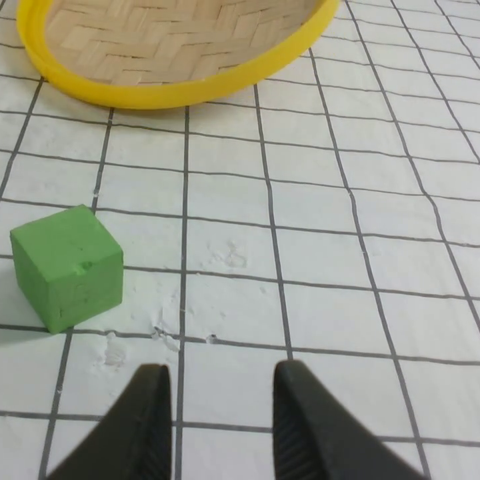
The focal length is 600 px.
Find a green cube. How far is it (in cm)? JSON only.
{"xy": [68, 267], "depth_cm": 23.6}
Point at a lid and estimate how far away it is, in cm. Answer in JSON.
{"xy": [171, 46], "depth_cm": 41.5}
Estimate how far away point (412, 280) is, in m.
0.306
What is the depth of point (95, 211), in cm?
31.4
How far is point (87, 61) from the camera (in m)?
0.403
